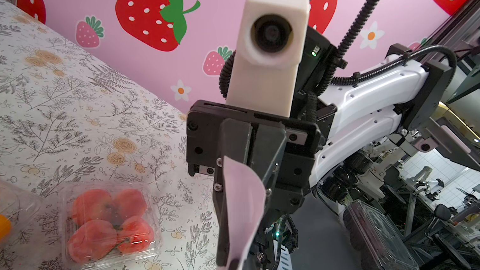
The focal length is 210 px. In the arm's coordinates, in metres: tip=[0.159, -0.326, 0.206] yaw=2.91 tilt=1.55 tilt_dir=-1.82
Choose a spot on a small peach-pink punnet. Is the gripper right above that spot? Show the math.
Small peach-pink punnet: at (108, 224)
Going straight down, the gripper lands: below the image
Gap right in the image ≈ -0.082 m
Gap up in the image ≈ 0.110 m
Image right, in the arm's axes = (cos(yaw), sin(yaw)) = (cos(2.91), sin(2.91)) = (-0.973, 0.230)
Image up, in the arm's axes = (-sin(yaw), cos(yaw)) = (-0.230, -0.973)
Move = gap right · image right + gap up · image up = -0.082 · (-0.973, 0.230) + 0.110 · (-0.230, -0.973) = (0.054, -0.126) m
Target = tip + move = (0.159, -0.326) + (0.054, -0.126) = (0.213, -0.452) m
Length of the move = √(0.054² + (-0.126)²) = 0.137 m
Lined up (within 0.02 m)? 0.137 ≥ 0.02, so no
